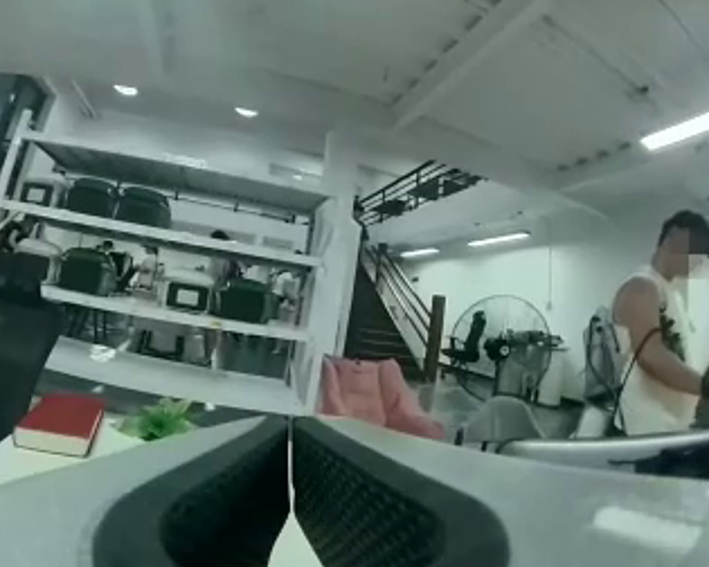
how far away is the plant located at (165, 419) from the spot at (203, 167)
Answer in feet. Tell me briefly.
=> roughly 4.8 feet
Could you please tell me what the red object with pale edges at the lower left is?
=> It is a book with a red cover.
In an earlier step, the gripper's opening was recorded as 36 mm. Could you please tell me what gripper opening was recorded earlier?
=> The recorded gripper opening was 36 mm.
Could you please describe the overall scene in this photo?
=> The photo shows a bright indoor workspace with white walls, ceiling lights, a tall set of shelves and a staircase in the background. A person in a sleeveless top stands on the right, and the dark jaws of a gripper are visible at the bottom. A few furnishings, including a pink chair and a large round fan, are spread around the room.
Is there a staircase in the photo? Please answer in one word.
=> Yes
